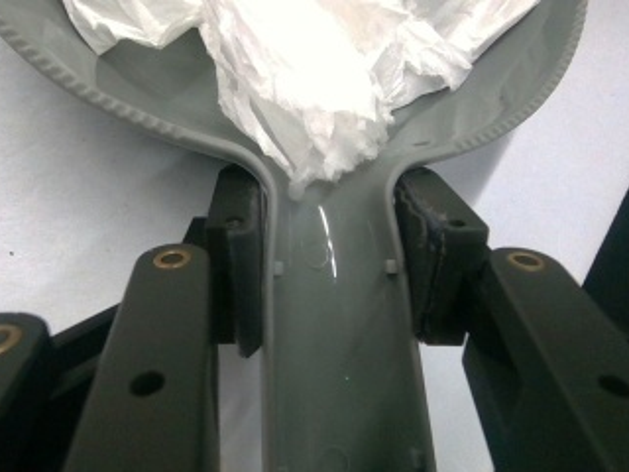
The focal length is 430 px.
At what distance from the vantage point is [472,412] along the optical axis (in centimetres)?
12.2

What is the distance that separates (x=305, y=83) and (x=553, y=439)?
87mm

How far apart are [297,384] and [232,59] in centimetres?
7.7

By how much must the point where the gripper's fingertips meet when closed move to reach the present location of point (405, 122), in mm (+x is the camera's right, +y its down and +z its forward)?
(21, -35, 12)

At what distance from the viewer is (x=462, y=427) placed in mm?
120

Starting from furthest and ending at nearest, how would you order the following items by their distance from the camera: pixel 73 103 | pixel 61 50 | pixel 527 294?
pixel 73 103 > pixel 61 50 > pixel 527 294

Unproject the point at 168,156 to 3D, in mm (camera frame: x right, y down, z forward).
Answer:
(-40, -22, 115)

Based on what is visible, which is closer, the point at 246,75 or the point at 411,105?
the point at 246,75

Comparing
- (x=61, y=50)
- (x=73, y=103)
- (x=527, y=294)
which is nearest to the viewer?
(x=527, y=294)

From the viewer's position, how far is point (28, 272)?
10.1 cm

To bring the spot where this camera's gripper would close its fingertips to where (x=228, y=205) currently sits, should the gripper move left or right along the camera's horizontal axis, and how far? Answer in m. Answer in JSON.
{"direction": "left", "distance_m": 0.023}

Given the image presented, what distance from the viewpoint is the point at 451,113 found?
12.2 cm

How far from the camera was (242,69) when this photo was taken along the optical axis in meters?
0.103

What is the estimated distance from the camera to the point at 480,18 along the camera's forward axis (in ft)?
0.411

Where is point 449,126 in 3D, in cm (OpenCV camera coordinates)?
(3.7, -3.0, 11.9)

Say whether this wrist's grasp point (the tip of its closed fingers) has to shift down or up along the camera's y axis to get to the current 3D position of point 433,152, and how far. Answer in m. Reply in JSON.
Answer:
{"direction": "up", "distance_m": 0.023}

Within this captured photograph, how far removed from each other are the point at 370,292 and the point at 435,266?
0.016 m

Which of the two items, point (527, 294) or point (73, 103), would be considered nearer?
point (527, 294)

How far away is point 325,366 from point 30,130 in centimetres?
9.6

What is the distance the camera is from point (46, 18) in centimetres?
9.5

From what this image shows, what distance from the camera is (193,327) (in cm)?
6.1

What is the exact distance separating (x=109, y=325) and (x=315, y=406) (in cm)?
4.2

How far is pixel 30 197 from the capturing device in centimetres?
10.5

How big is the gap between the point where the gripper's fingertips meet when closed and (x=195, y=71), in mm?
60

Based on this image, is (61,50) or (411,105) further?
(411,105)

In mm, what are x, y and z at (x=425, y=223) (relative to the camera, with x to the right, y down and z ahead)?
(22, -3, 87)

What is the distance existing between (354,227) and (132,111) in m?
0.055
